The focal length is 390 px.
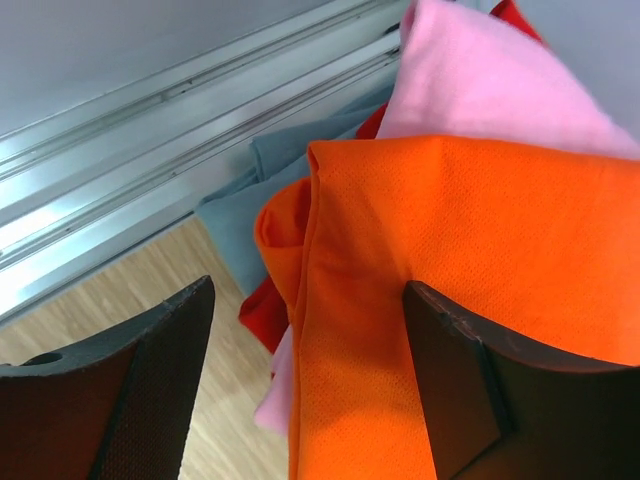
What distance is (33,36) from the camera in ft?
0.62

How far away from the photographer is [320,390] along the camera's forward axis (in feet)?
0.47

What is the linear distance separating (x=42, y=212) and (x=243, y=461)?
0.18m

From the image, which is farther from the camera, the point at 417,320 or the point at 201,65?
the point at 201,65

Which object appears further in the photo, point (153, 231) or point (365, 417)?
point (153, 231)

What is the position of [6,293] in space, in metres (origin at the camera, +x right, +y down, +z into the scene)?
(-0.151, 0.025, 0.186)

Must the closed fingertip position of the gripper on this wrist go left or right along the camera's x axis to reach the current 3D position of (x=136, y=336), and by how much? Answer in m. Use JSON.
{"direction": "left", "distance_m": 0.039}

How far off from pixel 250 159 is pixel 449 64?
0.412 ft

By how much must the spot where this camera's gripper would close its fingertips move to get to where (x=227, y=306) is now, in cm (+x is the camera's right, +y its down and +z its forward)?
(-5.1, 1.9, 7.7)

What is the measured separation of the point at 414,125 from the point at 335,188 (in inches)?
2.00

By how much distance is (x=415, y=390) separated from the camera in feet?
0.48

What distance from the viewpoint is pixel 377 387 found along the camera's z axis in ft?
0.48

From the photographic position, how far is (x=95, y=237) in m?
0.20

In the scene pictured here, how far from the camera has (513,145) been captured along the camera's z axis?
151 millimetres

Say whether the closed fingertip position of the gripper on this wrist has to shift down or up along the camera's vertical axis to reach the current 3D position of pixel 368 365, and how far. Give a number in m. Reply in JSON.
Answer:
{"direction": "down", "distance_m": 0.028}

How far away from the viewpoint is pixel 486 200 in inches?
5.75

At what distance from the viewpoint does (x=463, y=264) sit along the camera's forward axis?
0.15m

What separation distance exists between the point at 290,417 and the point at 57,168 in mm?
178

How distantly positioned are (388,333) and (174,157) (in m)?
0.15

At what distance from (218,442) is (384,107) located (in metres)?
0.21

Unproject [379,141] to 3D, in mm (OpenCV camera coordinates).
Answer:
(21, -37, 144)

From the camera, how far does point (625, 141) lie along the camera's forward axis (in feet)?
0.59

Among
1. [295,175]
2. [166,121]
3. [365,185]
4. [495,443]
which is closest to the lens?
[495,443]

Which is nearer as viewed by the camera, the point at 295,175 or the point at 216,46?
the point at 295,175

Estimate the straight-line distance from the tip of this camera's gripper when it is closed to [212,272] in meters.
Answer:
0.09

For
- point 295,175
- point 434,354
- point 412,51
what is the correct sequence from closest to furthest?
point 434,354
point 412,51
point 295,175

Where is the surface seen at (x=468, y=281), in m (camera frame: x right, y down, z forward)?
(0.055, 0.015, 0.147)
